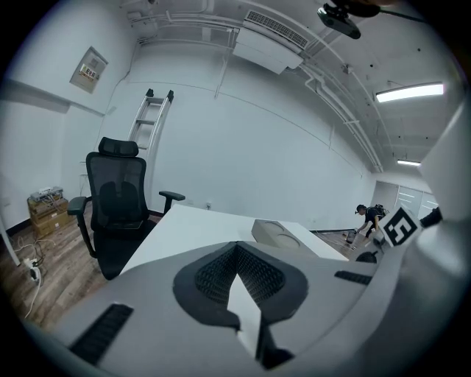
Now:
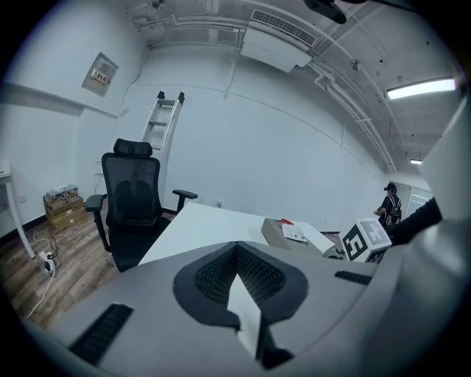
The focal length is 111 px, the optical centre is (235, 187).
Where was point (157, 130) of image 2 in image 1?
[144, 129]
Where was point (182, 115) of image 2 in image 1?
[171, 114]
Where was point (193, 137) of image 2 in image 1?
[182, 136]
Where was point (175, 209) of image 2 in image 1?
[162, 211]
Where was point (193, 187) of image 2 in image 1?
[181, 188]
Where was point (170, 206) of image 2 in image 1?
[157, 208]
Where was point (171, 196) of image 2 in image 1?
[157, 198]
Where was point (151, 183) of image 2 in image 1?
[137, 184]
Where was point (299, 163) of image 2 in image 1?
[288, 164]
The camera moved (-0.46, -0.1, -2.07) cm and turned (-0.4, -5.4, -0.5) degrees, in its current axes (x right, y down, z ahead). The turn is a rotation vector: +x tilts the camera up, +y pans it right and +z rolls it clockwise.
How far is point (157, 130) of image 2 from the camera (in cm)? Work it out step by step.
Same point in image 1: (144, 129)
Lens distortion: too large to triangulate
Depth by eye ≈ 142.8 cm
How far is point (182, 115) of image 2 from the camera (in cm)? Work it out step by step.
Same point in image 1: (171, 114)
Lens distortion: too large to triangulate
Depth by eye ≈ 145.9 cm
